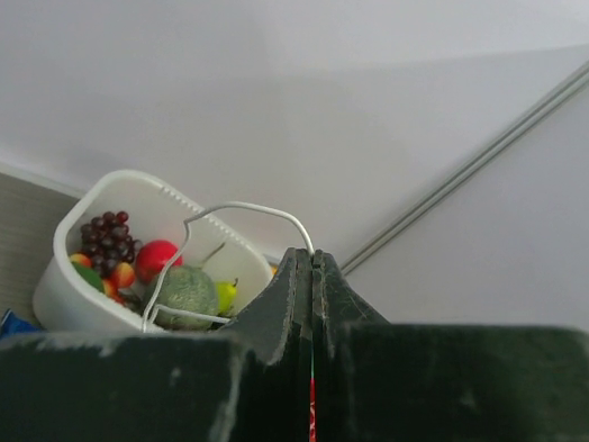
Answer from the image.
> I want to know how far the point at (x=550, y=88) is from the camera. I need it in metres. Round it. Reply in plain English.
0.95 m.
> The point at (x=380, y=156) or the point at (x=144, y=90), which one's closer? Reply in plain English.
Going with the point at (x=144, y=90).
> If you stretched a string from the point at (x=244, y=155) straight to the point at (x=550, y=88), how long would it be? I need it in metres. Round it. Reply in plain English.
It comes to 0.70 m.
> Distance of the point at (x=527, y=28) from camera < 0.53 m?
no
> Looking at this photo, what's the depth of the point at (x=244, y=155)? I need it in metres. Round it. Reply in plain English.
Somewhere near 0.89 m.
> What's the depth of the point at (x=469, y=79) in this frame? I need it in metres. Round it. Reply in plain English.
Roughly 0.88 m from the viewpoint.
